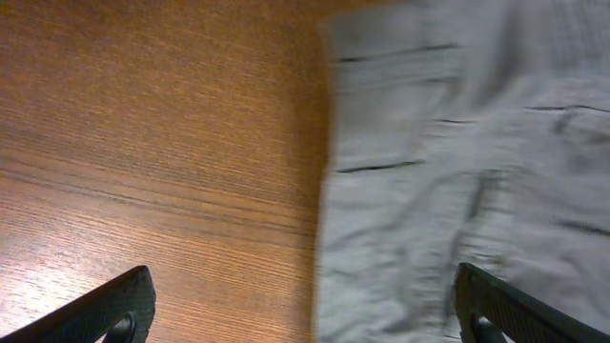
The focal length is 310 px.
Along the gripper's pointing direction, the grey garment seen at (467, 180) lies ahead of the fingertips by 12 cm.
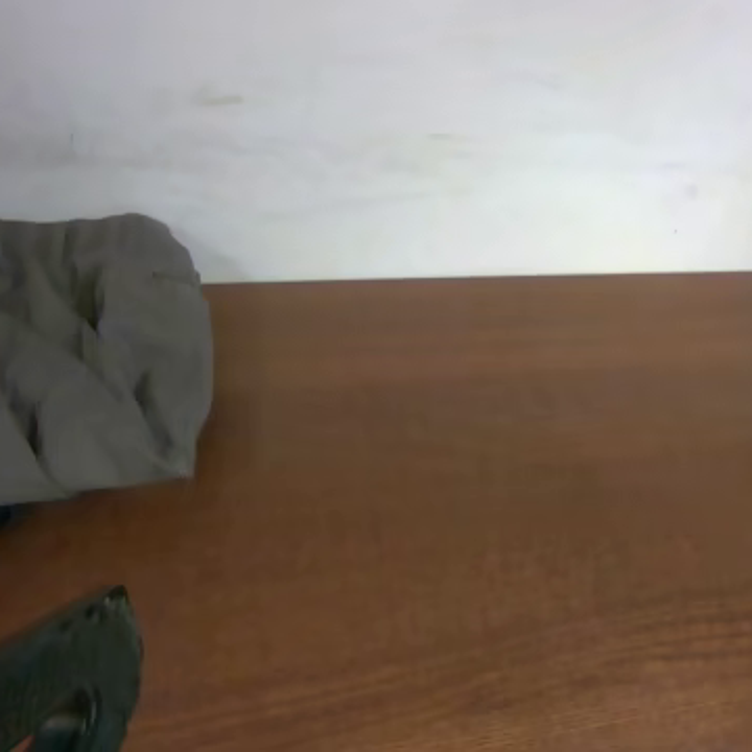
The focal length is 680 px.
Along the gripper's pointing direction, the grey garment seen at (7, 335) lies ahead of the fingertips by 32 cm.
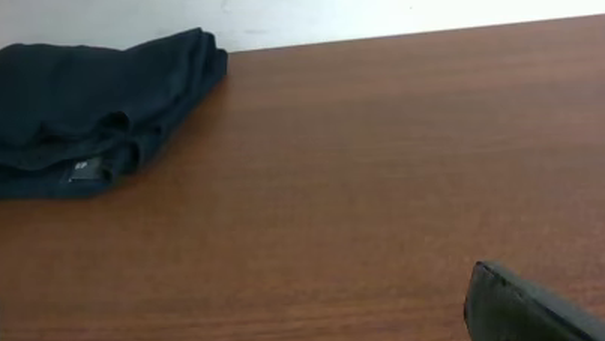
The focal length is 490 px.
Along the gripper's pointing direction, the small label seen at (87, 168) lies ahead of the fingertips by 28 cm.
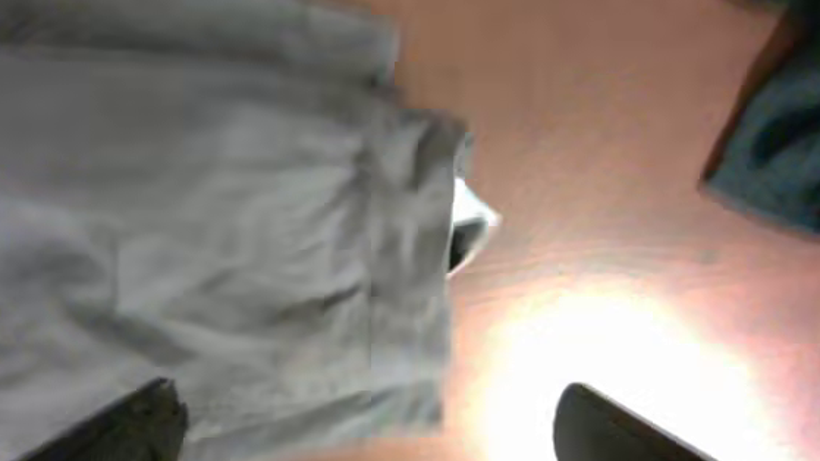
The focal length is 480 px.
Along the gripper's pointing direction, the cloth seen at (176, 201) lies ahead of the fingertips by 21 cm.
